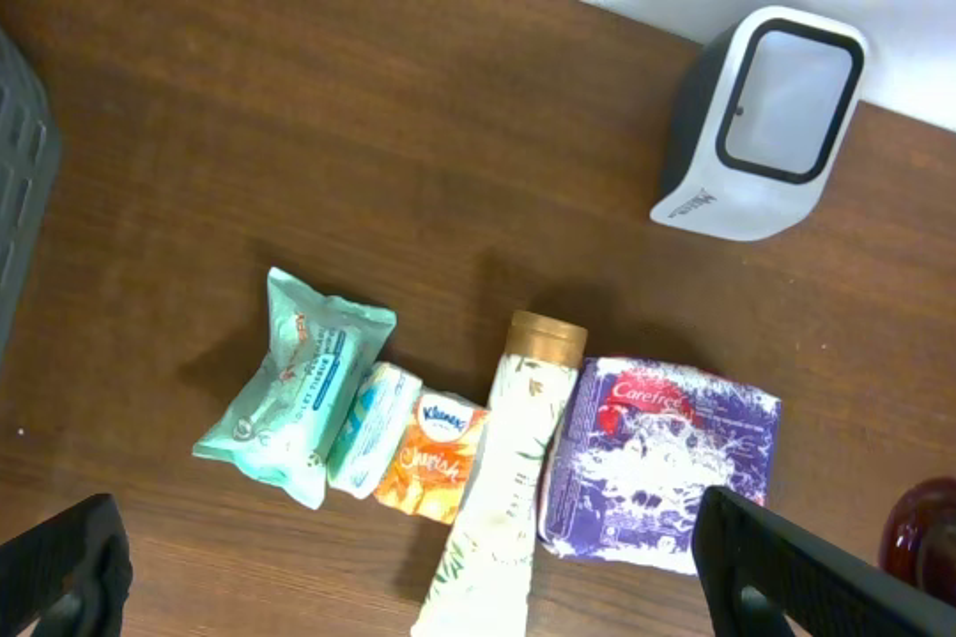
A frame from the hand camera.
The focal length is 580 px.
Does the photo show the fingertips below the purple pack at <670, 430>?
yes
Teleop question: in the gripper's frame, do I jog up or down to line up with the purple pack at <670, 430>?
down
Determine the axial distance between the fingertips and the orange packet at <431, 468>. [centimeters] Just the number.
20.2
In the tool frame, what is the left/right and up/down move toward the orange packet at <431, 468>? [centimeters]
right 1.0 / down 16.1
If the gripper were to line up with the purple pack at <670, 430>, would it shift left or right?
right
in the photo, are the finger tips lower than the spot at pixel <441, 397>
yes
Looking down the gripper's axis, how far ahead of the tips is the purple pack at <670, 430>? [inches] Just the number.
8.0
